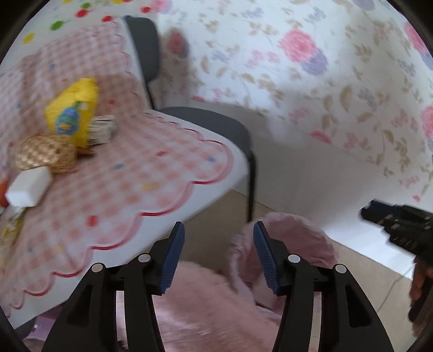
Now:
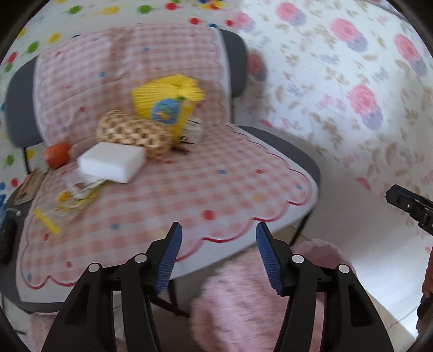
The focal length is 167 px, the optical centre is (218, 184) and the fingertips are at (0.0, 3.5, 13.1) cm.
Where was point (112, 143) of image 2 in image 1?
[28, 170]
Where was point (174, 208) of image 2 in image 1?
[66, 221]
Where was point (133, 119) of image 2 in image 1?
[38, 141]
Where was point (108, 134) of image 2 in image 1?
[23, 162]
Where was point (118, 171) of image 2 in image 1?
[25, 197]
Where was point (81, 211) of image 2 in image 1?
[14, 241]
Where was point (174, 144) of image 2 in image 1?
[80, 151]
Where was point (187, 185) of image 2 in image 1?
[82, 192]
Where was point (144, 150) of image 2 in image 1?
[47, 168]
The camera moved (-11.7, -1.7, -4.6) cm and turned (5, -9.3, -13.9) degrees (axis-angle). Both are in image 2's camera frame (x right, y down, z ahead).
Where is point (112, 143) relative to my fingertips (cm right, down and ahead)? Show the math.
Match in image 1: (28, 170)
Lens distortion: too large to triangulate
Depth by eye ~ 24.6 cm
Right of the camera ~ -18.6 cm
Down from the camera ~ -7.2 cm
From the fingertips = (right, down, depth) - fingertips = (-18.6, -7.2, 24.6) - (0.0, 3.5, 13.1) = (-18.6, -10.7, 11.5) cm
Would closing now pinch that exact spot? no
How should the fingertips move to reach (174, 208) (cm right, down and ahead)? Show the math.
Match in image 1: (66, 221)
Lens distortion: too large to triangulate
Depth by eye ~ 21.6 cm
Right of the camera ~ -5.8 cm
Down from the camera ~ 3.3 cm
From the fingertips = (right, down, depth) - fingertips = (-5.8, 3.3, 21.6) - (0.0, 3.5, 13.1) = (-5.8, -0.2, 8.5) cm
Would closing now pinch that exact spot? no
